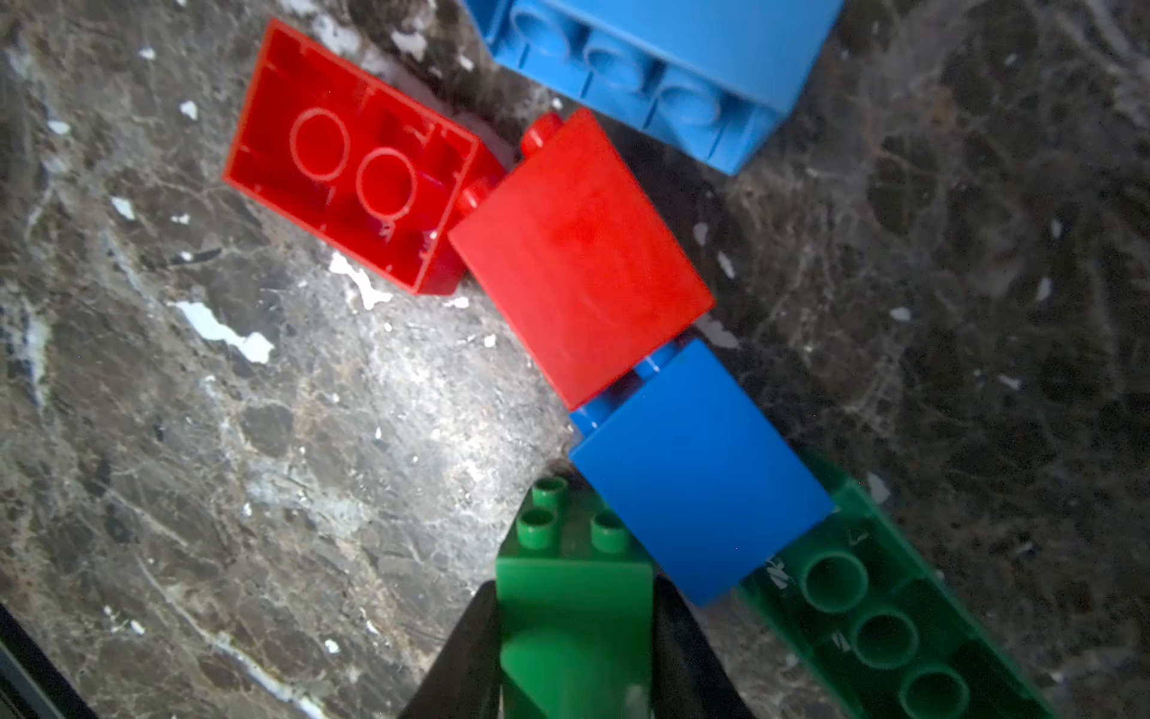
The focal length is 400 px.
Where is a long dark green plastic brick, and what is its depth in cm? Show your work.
Pixel: (848, 592)
Endpoints: (819, 678), (936, 579)
Size in pixels = √((936 - 819)² + (678 - 579)²) = 153 px
True size ≈ 3.1 cm
Depth = focal length · true size / size in pixels = 400 · 3.1 / 153 = 8.1 cm
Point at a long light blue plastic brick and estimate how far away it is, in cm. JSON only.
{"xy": [696, 71], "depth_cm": 6.4}
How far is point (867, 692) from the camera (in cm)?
9.0
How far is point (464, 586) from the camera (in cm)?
12.0
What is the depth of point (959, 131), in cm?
8.8
